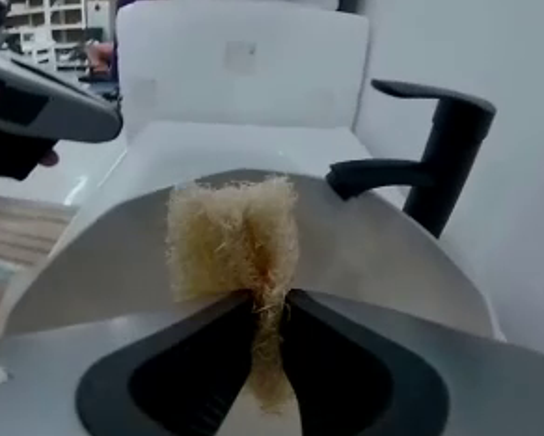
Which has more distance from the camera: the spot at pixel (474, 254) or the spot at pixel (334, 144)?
spot at pixel (334, 144)
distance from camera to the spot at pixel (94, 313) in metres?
0.205
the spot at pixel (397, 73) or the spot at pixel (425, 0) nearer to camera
spot at pixel (425, 0)
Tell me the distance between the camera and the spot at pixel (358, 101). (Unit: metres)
0.533
